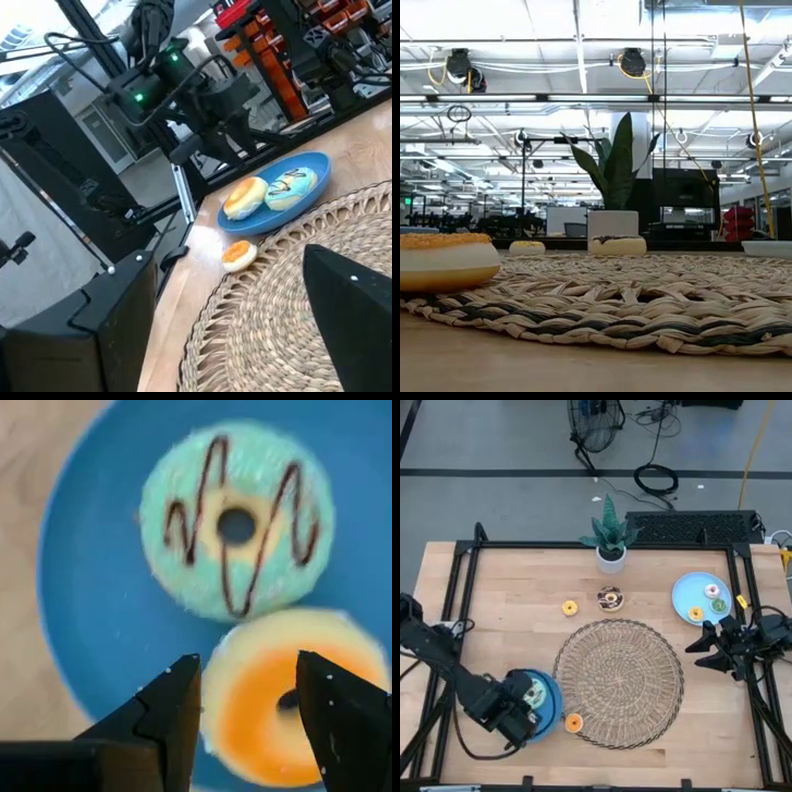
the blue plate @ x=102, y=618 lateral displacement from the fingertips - Left by 3 inches
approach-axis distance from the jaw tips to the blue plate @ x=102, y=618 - 3 inches
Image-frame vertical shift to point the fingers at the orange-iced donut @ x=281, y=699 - Down
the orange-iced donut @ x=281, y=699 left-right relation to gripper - Right
